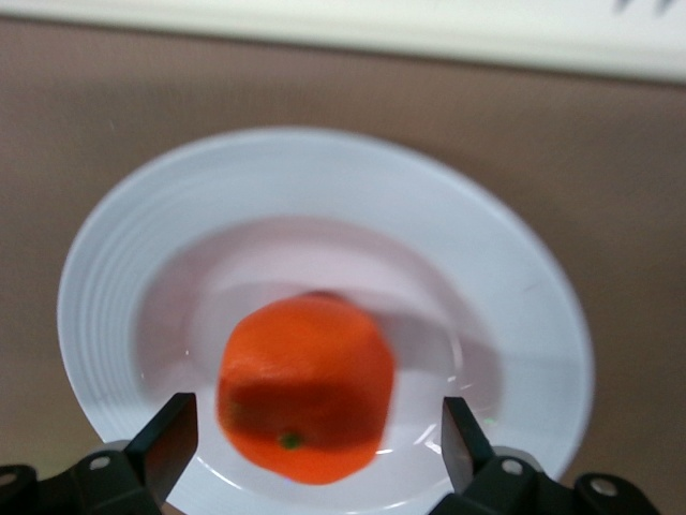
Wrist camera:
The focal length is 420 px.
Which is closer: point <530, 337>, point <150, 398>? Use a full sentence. In this photo, of point <530, 337> and point <150, 398>, the one closer to the camera is point <530, 337>.
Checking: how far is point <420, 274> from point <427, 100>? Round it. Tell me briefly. The 3D distance between point <420, 274> and point <427, 100> comes to 6 cm.
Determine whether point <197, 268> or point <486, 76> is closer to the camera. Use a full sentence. From the camera's viewpoint, the closer of point <197, 268> and point <486, 76> is point <486, 76>.
